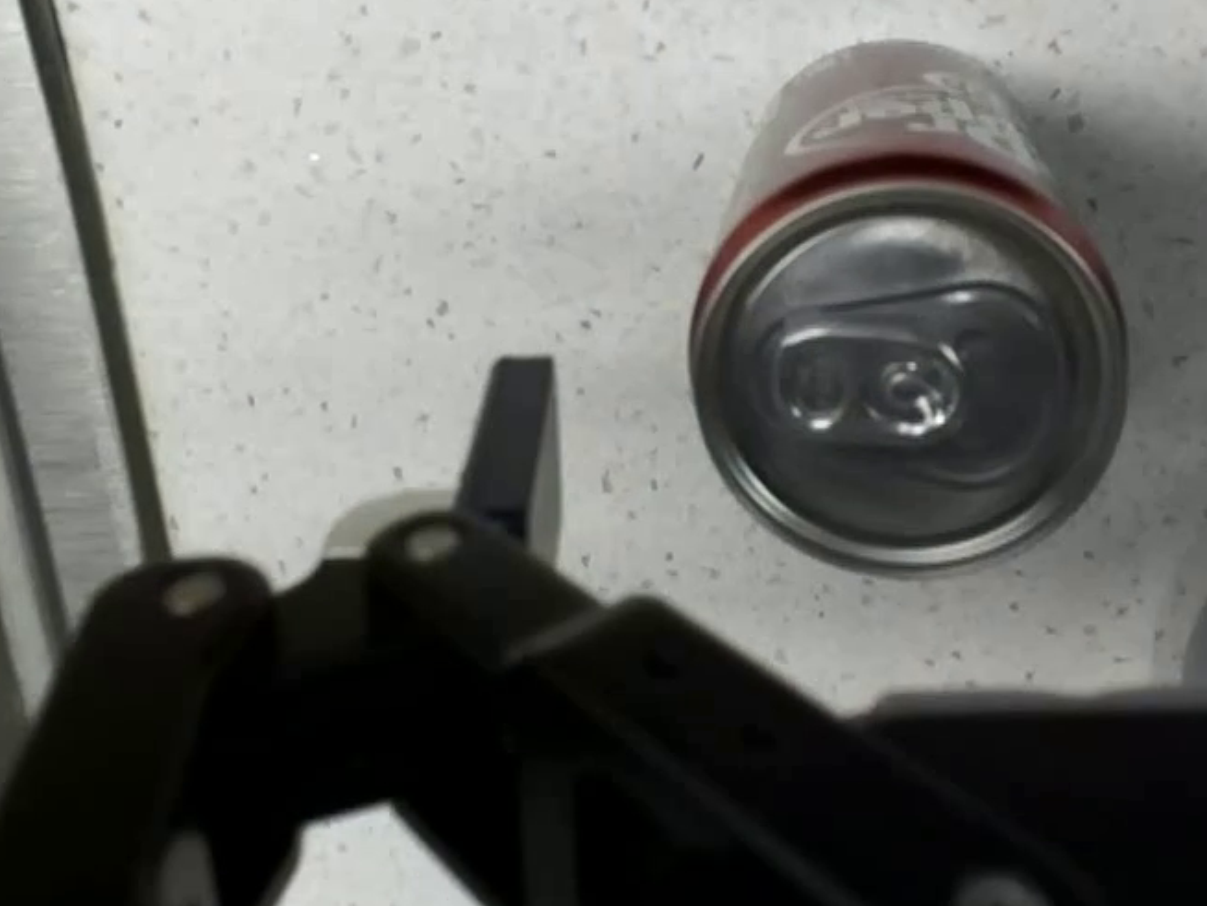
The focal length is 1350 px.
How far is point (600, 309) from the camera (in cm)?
28.5
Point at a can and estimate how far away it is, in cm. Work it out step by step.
Position in the image: (905, 327)
Edge pixels: (697, 413), (1079, 222)
Size in the image = √((1079 - 697)² + (413 - 222)²) = 427 px
Real size ≈ 5.4 cm
Distance from the camera = focal length × real size / size in the image = 1350 × 5.4 / 427 = 17.1 cm
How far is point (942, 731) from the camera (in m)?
0.096
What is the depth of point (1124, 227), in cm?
26.5
